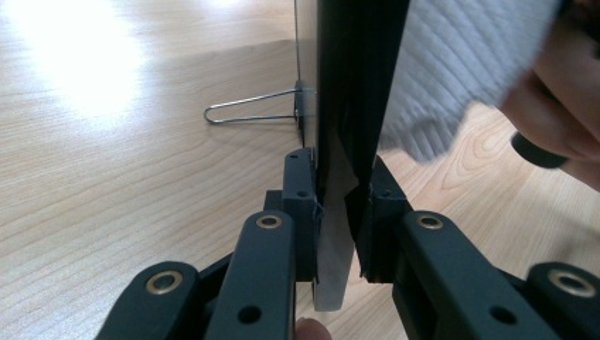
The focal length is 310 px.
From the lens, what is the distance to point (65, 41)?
23.7 cm

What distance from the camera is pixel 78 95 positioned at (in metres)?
0.205

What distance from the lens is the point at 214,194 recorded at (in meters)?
0.187

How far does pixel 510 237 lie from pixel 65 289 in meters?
0.286

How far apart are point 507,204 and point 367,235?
0.240 meters

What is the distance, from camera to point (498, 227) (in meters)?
0.241

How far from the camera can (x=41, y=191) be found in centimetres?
15.8

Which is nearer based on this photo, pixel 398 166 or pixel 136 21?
pixel 398 166

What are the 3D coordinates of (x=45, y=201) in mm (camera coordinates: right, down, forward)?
(-129, 16, 155)

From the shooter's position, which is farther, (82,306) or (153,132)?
(153,132)

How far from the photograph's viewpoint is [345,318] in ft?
0.529

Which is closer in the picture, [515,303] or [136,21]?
[515,303]

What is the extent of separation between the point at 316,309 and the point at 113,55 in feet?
0.788

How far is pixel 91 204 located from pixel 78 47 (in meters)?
0.149

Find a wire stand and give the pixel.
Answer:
(251, 115)

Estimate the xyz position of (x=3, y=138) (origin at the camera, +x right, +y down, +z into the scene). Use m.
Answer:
(-0.165, -0.018, 0.170)

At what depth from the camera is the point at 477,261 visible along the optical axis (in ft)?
0.198

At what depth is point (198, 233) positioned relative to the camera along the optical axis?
0.551 feet
